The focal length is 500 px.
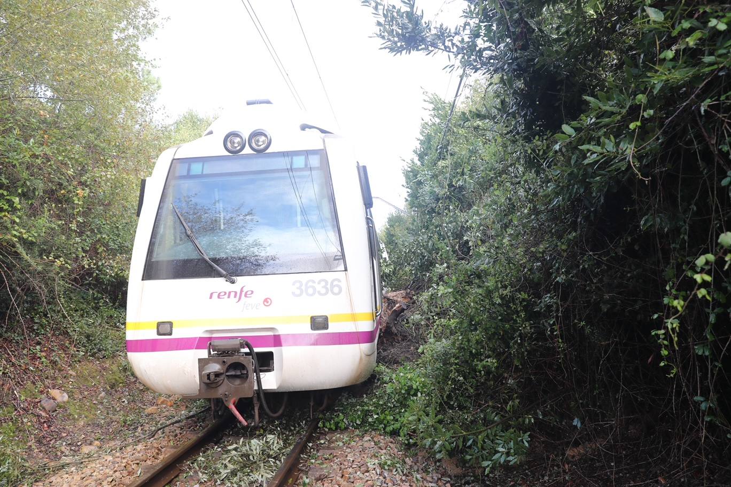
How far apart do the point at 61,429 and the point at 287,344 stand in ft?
12.3

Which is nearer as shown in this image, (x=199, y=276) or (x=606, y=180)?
(x=606, y=180)

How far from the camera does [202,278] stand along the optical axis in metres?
4.67

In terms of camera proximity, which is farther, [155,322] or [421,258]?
[421,258]

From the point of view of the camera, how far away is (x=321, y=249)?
15.7ft

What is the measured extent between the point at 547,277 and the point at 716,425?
1.44 m

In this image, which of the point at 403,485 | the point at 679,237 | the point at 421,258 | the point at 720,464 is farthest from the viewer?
the point at 421,258

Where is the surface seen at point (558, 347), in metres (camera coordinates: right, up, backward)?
(1.44, -0.78, -3.76)

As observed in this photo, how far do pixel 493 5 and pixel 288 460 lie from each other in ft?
12.6

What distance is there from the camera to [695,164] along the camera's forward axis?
256 cm

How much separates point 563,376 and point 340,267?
213cm

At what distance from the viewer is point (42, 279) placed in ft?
24.3

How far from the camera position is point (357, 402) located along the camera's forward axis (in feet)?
18.6

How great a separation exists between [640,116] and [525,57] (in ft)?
5.12

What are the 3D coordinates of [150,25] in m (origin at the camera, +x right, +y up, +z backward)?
(-5.23, 5.31, -12.25)

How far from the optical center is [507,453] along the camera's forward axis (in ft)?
12.8

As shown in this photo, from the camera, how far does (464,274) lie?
185 inches

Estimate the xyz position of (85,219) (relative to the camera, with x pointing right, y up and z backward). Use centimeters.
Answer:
(-515, 44, -924)

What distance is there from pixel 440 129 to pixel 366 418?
880 cm

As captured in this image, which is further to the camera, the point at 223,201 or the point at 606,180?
the point at 223,201

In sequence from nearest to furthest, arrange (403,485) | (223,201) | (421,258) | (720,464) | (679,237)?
(679,237) < (720,464) < (403,485) < (223,201) < (421,258)

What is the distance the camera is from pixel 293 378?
4.55m

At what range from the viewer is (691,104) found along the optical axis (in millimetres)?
2207
